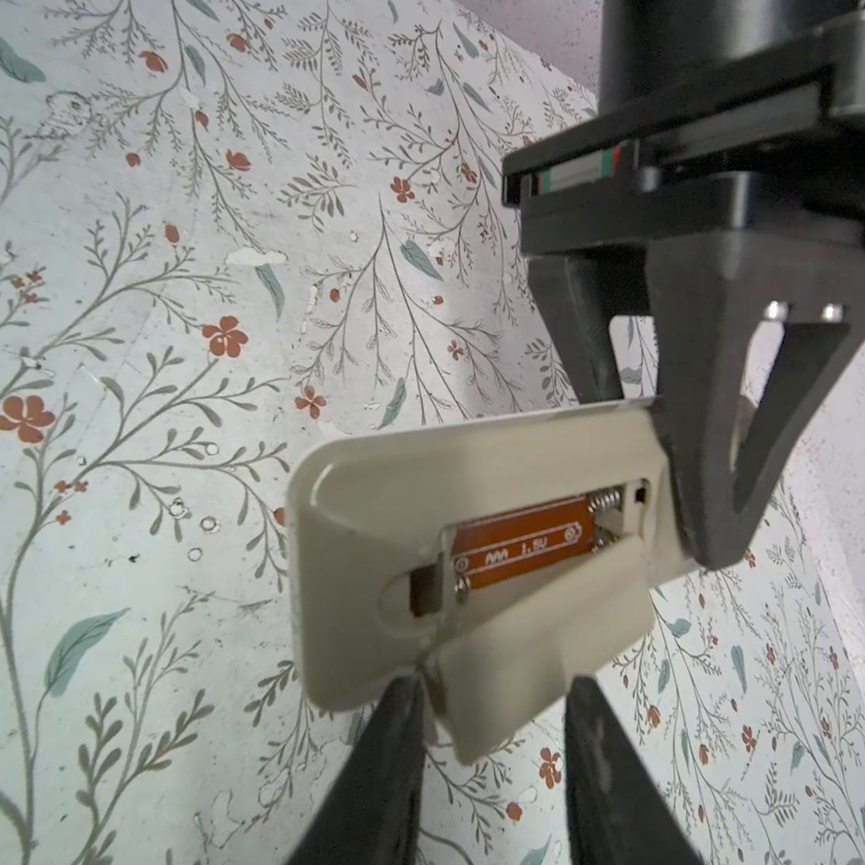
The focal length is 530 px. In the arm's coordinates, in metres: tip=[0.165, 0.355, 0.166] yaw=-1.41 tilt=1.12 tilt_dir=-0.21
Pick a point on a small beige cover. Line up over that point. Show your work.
Small beige cover: at (522, 665)
Spot straight below the gripper: (462, 709)
Offset right in the image ≈ 0.012 m
Offset up in the image ≈ 0.007 m
Image right, in the arm's axes = (cos(yaw), sin(yaw)) = (cos(-1.41), sin(-1.41)) = (0.160, -0.987)
Image up, in the arm's axes = (-sin(yaw), cos(yaw)) = (0.987, 0.160)
Move = offset right × image right + offset up × image up = 0.012 × (0.160, -0.987) + 0.007 × (0.987, 0.160) = (0.009, -0.011) m
Goal = tip + move = (0.165, 0.355) + (0.009, -0.011) = (0.174, 0.344) m
Length of the move = √(0.009² + (-0.011)²) = 0.014 m
Already lined up (within 0.02 m)? 0.014 < 0.02, so yes
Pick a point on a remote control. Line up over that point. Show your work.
Remote control: at (367, 519)
Spot straight below the gripper: (462, 709)
Offset right in the image ≈ -0.028 m
Offset up in the image ≈ 0.026 m
Image right, in the arm's axes = (cos(yaw), sin(yaw)) = (cos(-1.41), sin(-1.41)) = (0.160, -0.987)
Image up, in the arm's axes = (-sin(yaw), cos(yaw)) = (0.987, 0.160)
Move = offset right × image right + offset up × image up = -0.028 × (0.160, -0.987) + 0.026 × (0.987, 0.160) = (0.021, 0.032) m
Goal = tip + move = (0.165, 0.355) + (0.021, 0.032) = (0.186, 0.387) m
Length of the move = √(0.021² + 0.032²) = 0.038 m
Already lined up (within 0.02 m)? 0.038 ≥ 0.02, so no
